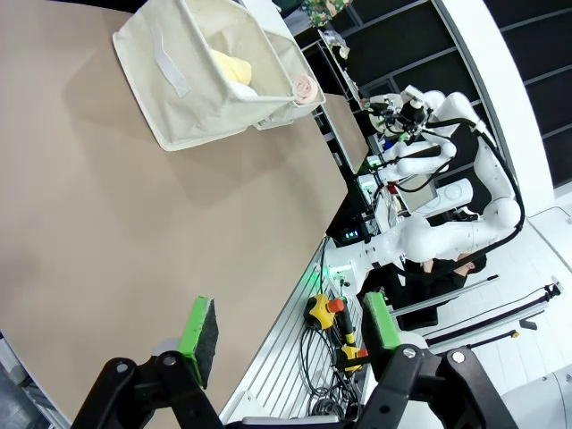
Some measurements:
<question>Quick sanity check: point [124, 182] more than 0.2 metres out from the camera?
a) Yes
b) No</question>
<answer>a) Yes</answer>
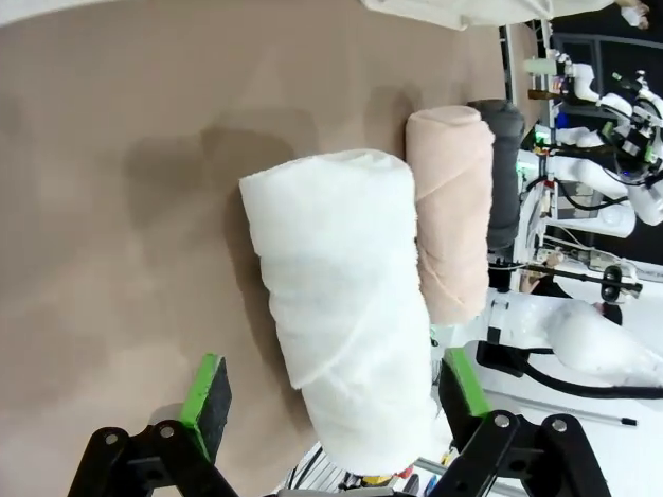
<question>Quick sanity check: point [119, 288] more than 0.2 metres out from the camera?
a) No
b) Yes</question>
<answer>a) No</answer>
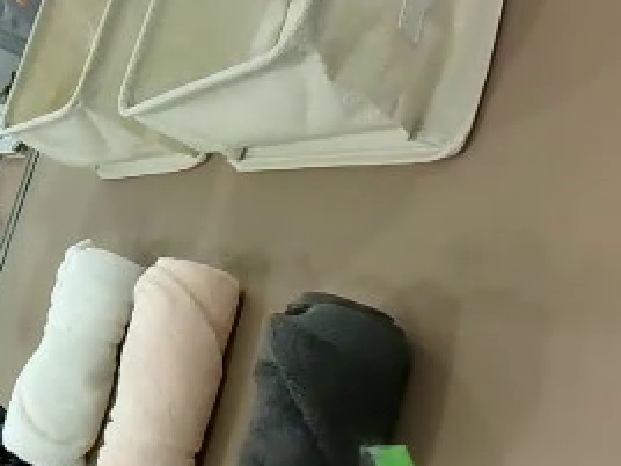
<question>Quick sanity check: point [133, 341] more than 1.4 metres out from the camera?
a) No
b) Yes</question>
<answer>a) No</answer>
